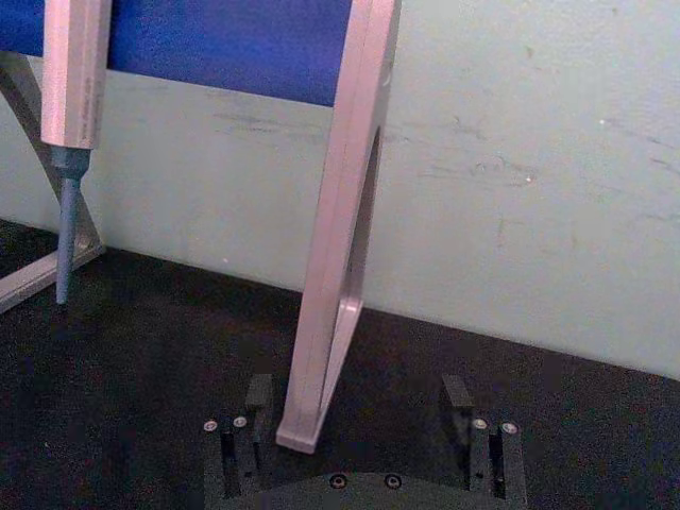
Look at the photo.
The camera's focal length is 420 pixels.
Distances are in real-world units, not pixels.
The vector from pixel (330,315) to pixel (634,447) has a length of 25.8 centimeters.
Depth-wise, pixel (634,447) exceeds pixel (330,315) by 6.7 centimeters.
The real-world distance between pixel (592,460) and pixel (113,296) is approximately 41.4 centimeters.
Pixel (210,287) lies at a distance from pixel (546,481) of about 32.4 centimeters.
